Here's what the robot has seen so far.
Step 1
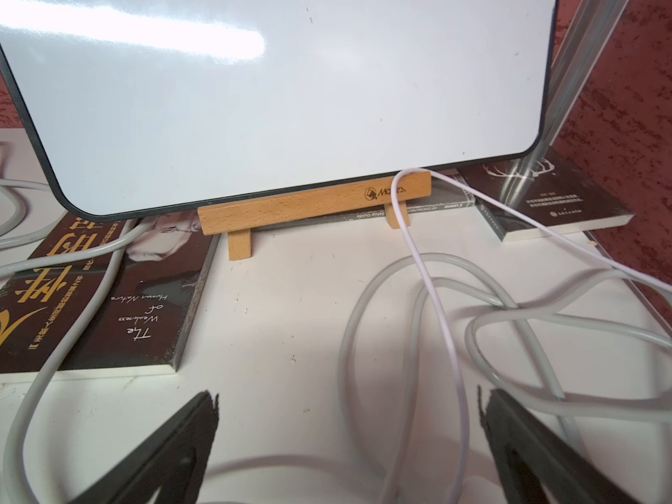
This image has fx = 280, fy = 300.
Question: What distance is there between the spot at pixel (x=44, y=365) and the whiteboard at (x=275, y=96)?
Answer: approximately 223 millimetres

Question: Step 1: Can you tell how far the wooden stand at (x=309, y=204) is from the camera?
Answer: approximately 230 millimetres

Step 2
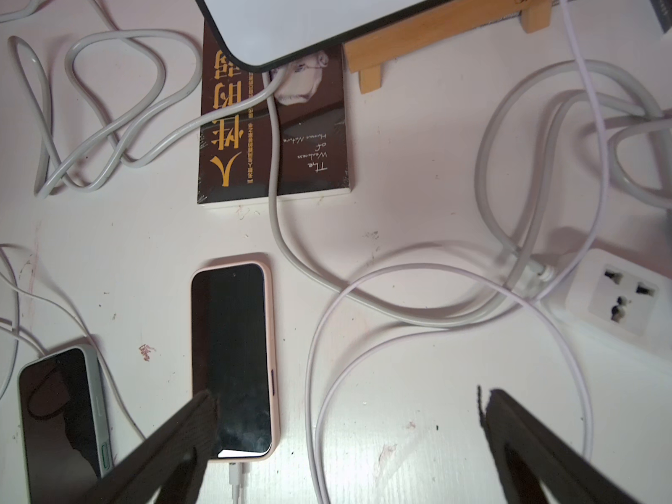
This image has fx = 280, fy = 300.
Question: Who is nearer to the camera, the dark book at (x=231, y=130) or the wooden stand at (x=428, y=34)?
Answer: the wooden stand

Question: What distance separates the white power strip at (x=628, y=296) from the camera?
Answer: approximately 177 millimetres

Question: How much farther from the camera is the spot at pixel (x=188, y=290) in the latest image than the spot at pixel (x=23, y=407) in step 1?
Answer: 104 millimetres

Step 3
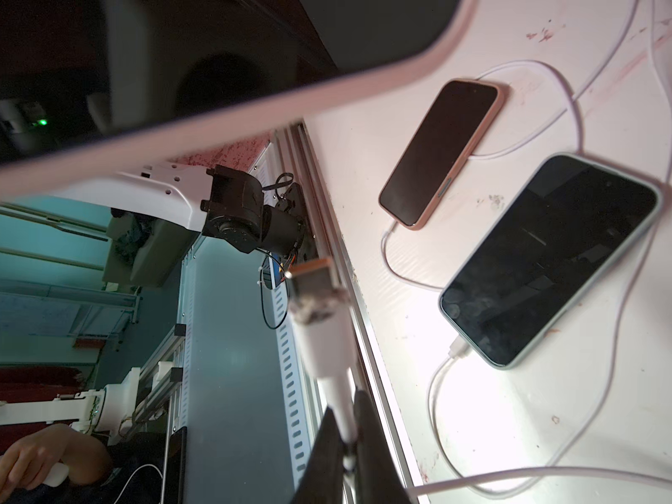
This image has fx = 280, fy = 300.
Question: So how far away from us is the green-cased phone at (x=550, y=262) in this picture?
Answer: approximately 198 millimetres

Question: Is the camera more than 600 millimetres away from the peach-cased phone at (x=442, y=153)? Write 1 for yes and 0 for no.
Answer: 0

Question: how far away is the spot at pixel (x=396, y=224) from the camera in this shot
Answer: approximately 325 millimetres

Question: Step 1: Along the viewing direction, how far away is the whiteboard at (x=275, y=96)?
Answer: approximately 214 millimetres

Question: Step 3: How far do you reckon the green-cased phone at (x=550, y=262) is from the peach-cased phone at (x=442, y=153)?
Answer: approximately 144 millimetres

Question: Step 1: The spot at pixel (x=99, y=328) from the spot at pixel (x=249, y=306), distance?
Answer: approximately 100 millimetres

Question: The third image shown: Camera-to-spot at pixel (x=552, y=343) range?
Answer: approximately 194 millimetres

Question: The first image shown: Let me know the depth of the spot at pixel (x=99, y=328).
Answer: approximately 204 millimetres

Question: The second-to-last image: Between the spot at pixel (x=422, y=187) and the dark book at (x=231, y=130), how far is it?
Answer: approximately 188 millimetres

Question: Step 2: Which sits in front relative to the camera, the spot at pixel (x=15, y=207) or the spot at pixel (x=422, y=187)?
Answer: the spot at pixel (x=422, y=187)

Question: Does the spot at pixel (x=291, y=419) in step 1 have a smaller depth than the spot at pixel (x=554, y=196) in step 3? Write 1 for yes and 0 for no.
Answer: 1

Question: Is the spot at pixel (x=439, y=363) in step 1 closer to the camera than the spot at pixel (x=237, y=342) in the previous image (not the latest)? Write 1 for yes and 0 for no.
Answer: 1

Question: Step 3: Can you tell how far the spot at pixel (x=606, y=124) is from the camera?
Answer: approximately 201 millimetres

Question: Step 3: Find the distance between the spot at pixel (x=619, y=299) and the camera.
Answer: approximately 174 millimetres

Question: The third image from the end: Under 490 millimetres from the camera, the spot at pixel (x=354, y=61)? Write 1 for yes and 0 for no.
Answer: 1

